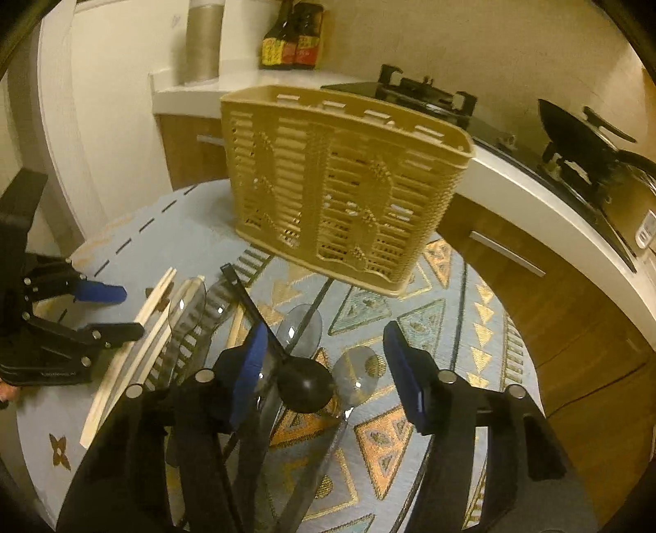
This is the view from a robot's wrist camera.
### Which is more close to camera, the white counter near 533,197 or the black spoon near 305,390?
The black spoon.

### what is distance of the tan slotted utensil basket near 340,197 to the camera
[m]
0.173 m.

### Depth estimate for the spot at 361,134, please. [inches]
5.2 in.

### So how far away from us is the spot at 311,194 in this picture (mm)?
181 mm.

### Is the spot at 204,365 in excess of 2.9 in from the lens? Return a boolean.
True

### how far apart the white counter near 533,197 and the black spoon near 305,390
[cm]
31.5 cm.

